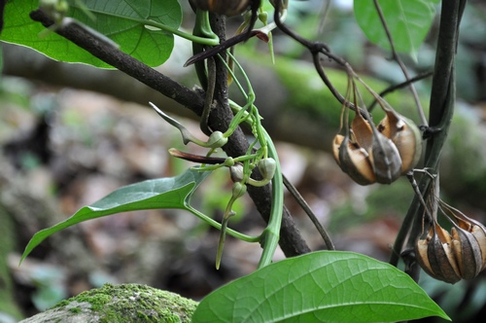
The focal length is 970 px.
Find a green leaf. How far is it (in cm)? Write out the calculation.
Pixel: (133, 201)
Opposite edges: (24, 250), (209, 172)
Size in the image = √((209 − 24)² + (250 − 172)²) = 201 px
True size ≈ 8.9 cm
Depth = focal length × true size ÷ size in the image = 970 × 8.9 ÷ 201 = 43.0 cm
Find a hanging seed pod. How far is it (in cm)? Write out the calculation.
Pixel: (402, 138)
Opposite edges: (388, 109), (416, 164)
Size in the image = √((416 − 388)² + (164 − 109)²) = 62 px
True size ≈ 2.4 cm
Depth = focal length × true size ÷ size in the image = 970 × 2.4 ÷ 62 = 37.5 cm
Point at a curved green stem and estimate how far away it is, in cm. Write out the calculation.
Pixel: (165, 28)
Opposite edges: (74, 5), (218, 44)
Size in the image = √((218 − 74)² + (44 − 5)²) = 149 px
True size ≈ 5.9 cm
Depth = focal length × true size ÷ size in the image = 970 × 5.9 ÷ 149 = 38.4 cm
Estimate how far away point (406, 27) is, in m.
0.526
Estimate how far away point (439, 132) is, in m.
0.432
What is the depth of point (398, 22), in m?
0.526
